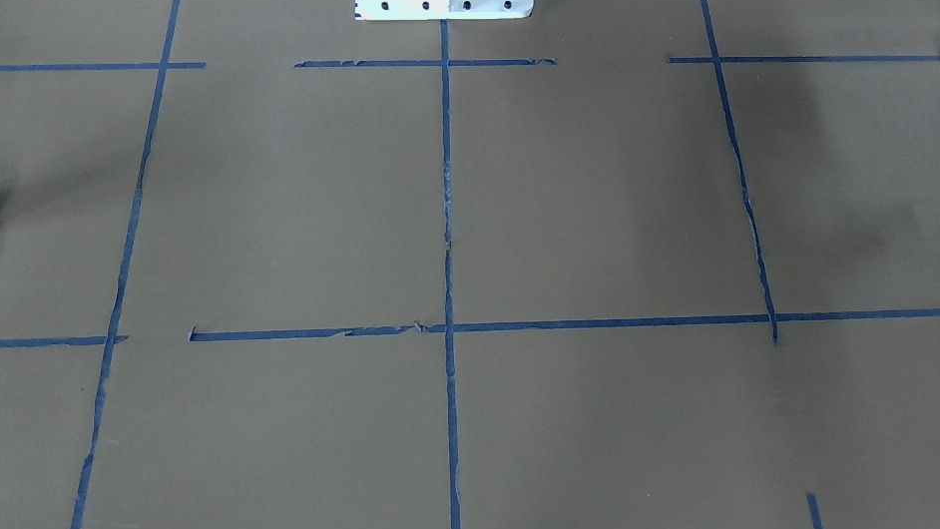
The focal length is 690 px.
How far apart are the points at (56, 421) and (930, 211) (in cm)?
111.5
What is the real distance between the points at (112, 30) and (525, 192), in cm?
64.3
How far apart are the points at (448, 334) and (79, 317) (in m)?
0.438
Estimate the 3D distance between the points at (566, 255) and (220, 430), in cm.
45.7
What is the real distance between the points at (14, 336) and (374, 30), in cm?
60.8
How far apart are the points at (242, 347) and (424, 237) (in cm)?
25.4
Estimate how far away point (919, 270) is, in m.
0.894
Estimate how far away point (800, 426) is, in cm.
80.6
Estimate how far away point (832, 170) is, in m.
0.955
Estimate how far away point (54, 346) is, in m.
0.807
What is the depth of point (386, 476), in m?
0.762
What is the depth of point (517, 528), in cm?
74.8
